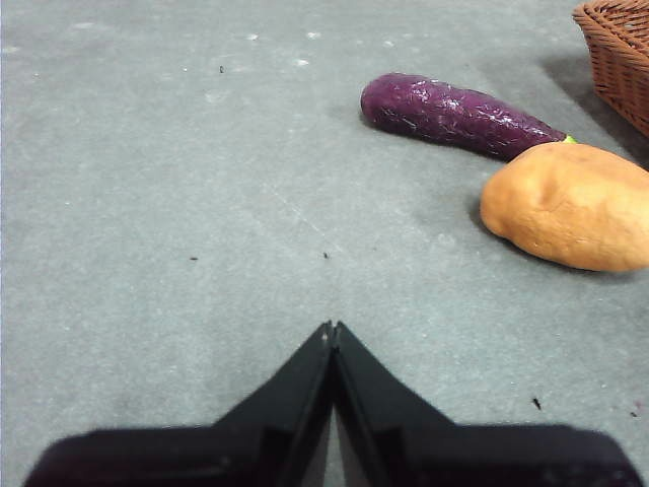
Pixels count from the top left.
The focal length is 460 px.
**Question:** Compute the depth of the spot at pixel (227, 261) in camera coordinates. Use cm.
**Answer:** Roughly 25.3 cm

**Question:** In this picture, how far from the camera is the spot at pixel (605, 394)? Use cm.
**Answer:** Roughly 20.0 cm

**Question:** Depth order question: does the spot at pixel (122, 108) come after the spot at pixel (118, 407) going away from the camera?
**Answer:** Yes

